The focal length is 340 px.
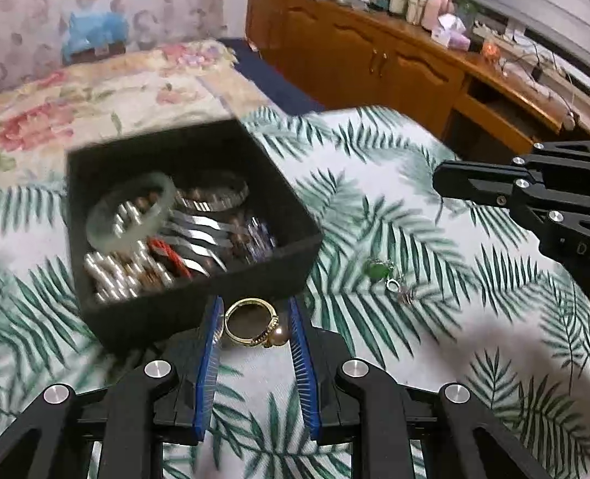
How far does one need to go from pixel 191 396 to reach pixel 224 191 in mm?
204

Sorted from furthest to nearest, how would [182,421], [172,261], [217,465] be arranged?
[172,261] → [217,465] → [182,421]

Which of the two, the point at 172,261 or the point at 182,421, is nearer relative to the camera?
the point at 182,421

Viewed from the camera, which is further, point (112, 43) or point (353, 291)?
point (112, 43)

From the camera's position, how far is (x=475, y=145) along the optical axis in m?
1.356

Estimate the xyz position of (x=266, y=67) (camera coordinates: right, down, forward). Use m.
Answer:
(-0.096, -0.661, 1.178)

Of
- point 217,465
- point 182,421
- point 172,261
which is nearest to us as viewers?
point 182,421

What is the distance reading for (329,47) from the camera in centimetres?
146.2

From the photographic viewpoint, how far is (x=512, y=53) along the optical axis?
3.556 ft

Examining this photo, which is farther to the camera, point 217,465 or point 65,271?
point 65,271

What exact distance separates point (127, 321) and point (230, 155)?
154 millimetres

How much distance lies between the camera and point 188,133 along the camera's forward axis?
0.227m

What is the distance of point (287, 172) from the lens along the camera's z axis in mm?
297

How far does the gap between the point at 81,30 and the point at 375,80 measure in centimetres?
156.3

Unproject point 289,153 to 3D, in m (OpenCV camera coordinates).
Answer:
(-0.005, -0.082, 0.315)

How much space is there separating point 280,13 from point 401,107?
3.128 ft

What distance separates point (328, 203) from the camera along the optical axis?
280mm

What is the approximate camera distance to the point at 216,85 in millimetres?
1015

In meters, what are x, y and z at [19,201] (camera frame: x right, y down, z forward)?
(-0.230, -0.030, 0.214)

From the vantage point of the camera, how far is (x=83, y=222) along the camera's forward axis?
0.192 metres

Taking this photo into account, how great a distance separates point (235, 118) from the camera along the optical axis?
0.235 m

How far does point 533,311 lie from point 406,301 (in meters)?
0.139

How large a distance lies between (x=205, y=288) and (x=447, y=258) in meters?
0.204
